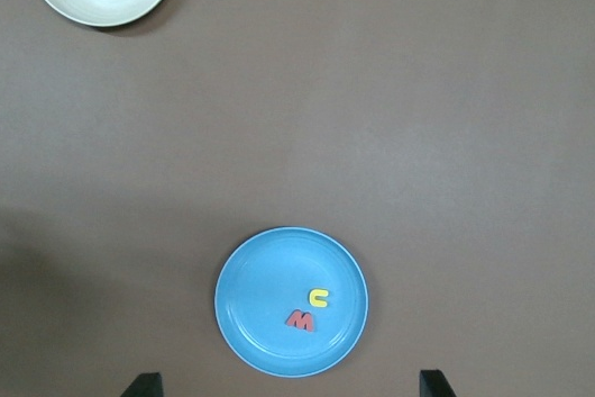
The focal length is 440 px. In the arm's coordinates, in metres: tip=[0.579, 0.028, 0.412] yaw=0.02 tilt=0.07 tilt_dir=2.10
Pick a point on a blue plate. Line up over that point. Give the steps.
Blue plate: pixel (292, 296)
Where the gripper would land: (321, 247)
Offset right in the image ≈ -0.039 m
Offset up in the image ≈ -0.065 m
Image right, in the arm's axes = (cos(yaw), sin(yaw)) = (cos(0.02), sin(0.02)) = (1.000, 0.020)
Image up, in the arm's axes = (-sin(yaw), cos(yaw)) = (-0.020, 1.000)
Move = offset right × image right + offset up × image up = -0.039 × (1.000, 0.020) + (-0.065) × (-0.020, 1.000) = (-0.038, -0.066) m
Target = tip + move = (0.579, 0.028) + (-0.038, -0.066) = (0.541, -0.038) m
Distance to move = √((-0.038)² + (-0.066)²) = 0.076 m
Lined up to begin with (within 0.02 m)? 0.076 ≥ 0.02, so no
